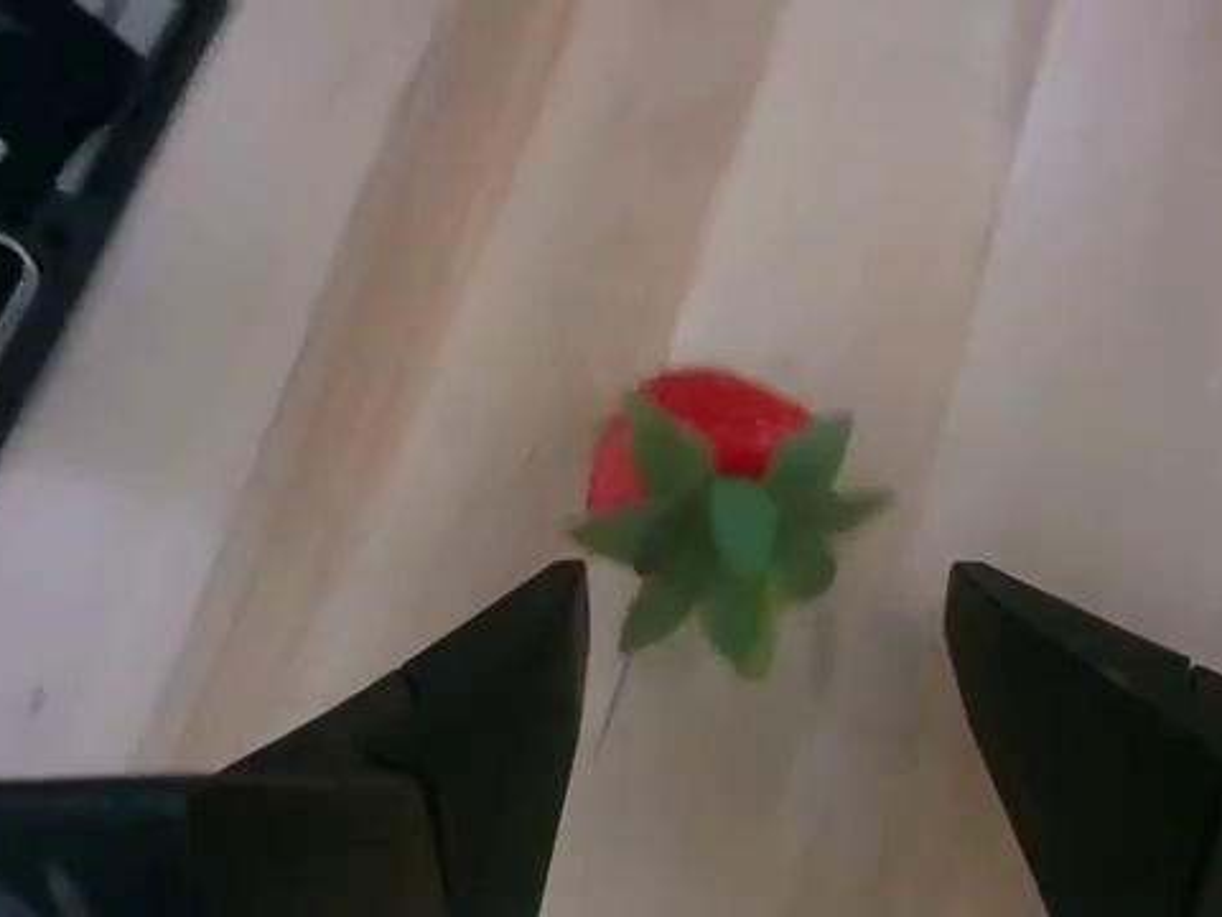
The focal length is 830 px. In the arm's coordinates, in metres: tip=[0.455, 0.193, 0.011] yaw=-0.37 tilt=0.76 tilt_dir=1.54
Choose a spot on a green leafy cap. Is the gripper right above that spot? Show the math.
Green leafy cap: pixel (714, 497)
Where the gripper would land: (809, 609)
Error right in the picture ≈ -0.012 m
Error up in the picture ≈ 0.015 m
Picture right, in the arm's axes = (cos(yaw), sin(yaw)) = (cos(-0.37), sin(-0.37)) = (0.932, -0.362)
Picture up, in the arm's axes = (-sin(yaw), cos(yaw)) = (0.362, 0.932)
Move = error right * picture right + error up * picture up = -0.012 * (0.932, -0.362) + 0.015 * (0.362, 0.932) = (-0.006, 0.018) m
Target = tip + move = (0.455, 0.193) + (-0.006, 0.018) = (0.449, 0.211) m
Distance to move = sqrt((-0.006)^2 + 0.018^2) = 0.019 m
Lined up (within 0.02 m)? 0.019 < 0.02, so yes
